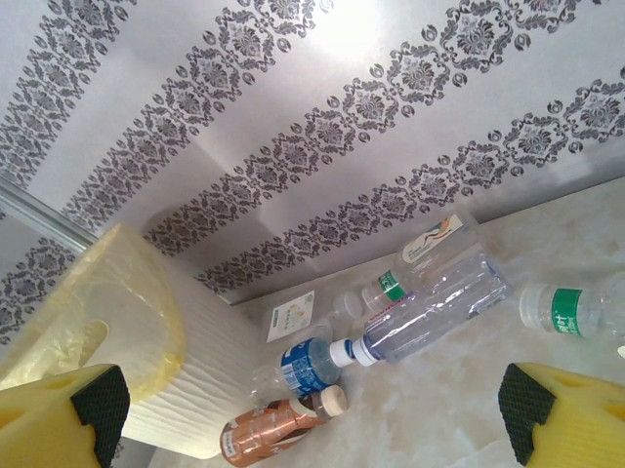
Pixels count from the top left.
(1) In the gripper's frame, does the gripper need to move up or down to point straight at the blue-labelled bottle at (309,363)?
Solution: Down.
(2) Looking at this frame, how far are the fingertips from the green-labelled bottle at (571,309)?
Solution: 28.8 cm.
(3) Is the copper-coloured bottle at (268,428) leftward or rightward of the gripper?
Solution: Left.
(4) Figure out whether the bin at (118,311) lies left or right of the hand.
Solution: Left.
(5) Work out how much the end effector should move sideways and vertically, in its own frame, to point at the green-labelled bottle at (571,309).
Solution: Right by 20.3 cm; down by 10.8 cm.
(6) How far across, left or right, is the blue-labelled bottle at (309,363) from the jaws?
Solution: Left by 0.4 cm.
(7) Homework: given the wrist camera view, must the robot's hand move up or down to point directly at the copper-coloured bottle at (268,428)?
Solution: Down.
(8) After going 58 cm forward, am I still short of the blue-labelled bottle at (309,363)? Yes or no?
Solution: No.
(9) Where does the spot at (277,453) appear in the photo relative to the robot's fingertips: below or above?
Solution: Below.
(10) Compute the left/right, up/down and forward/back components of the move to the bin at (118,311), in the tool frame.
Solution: Left by 22.1 cm; down by 19.2 cm; forward by 28.8 cm.
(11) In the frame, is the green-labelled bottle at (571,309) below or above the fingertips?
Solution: Above.
